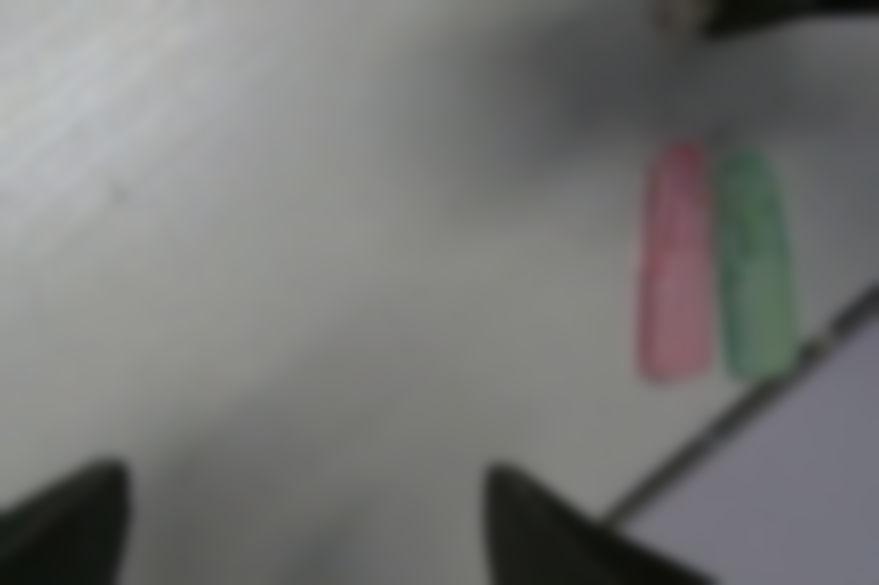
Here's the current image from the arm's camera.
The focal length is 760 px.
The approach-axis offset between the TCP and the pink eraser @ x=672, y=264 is 13.0 centimetres.
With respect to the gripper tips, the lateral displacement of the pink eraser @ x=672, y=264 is 12.9 centimetres right.
